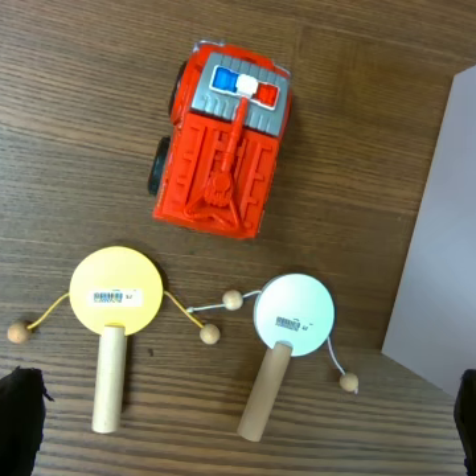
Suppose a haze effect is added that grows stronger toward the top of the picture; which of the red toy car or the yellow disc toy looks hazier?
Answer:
The red toy car.
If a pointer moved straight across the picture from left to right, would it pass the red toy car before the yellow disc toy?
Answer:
No.
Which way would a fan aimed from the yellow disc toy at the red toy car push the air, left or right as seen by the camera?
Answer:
Right.
